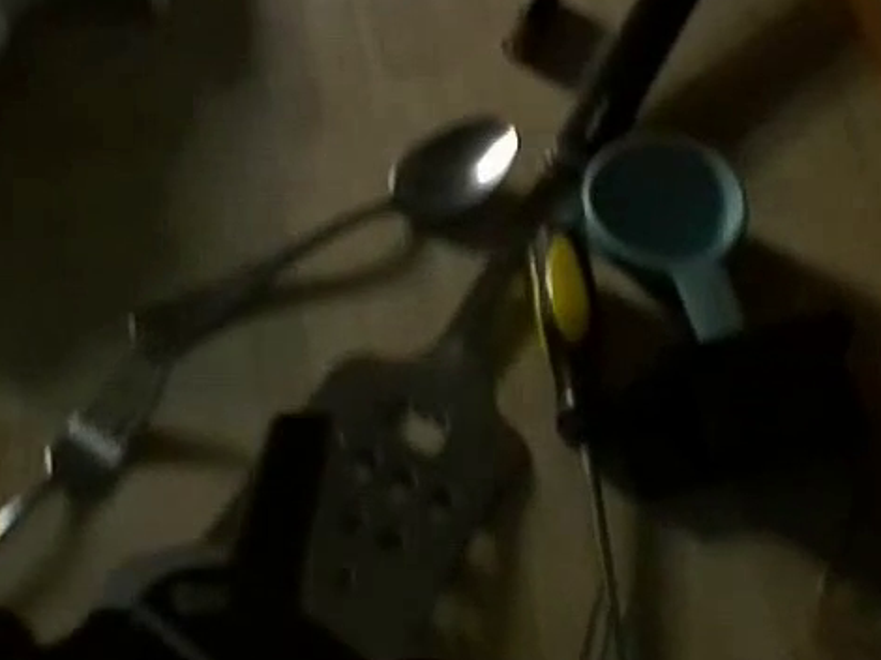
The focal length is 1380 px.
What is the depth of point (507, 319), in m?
0.596
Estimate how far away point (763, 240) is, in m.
0.628
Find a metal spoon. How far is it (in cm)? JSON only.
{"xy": [458, 171], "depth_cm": 63.5}
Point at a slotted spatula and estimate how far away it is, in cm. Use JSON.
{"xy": [462, 381], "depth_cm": 57.9}
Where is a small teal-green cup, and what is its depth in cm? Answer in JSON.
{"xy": [660, 201], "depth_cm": 59.6}
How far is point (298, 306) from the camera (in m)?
0.595
